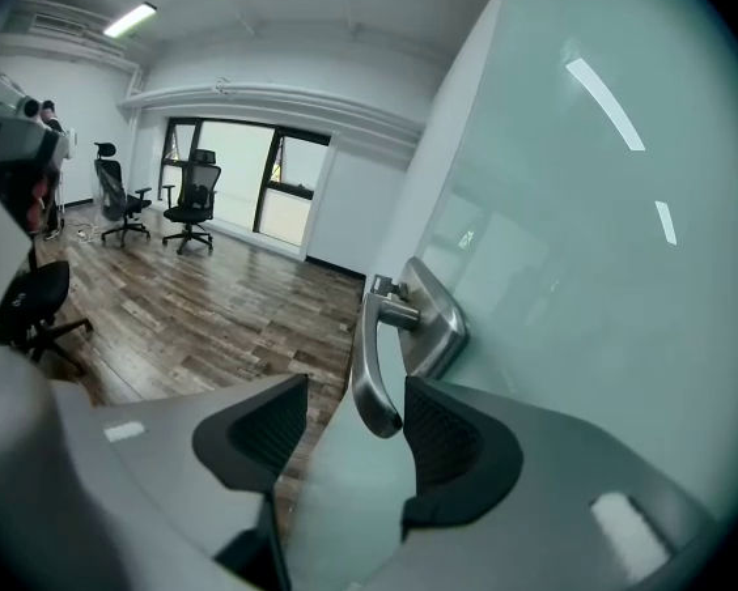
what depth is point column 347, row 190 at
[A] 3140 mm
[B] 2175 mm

[B] 2175 mm

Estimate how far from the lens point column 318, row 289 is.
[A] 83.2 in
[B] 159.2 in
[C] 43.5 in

[A] 83.2 in

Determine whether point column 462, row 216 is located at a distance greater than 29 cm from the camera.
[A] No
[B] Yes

[A] No

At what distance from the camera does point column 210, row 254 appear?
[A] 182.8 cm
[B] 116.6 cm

[A] 182.8 cm

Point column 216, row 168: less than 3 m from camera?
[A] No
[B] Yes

[B] Yes

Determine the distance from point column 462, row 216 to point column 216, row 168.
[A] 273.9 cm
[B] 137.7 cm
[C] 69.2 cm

[A] 273.9 cm

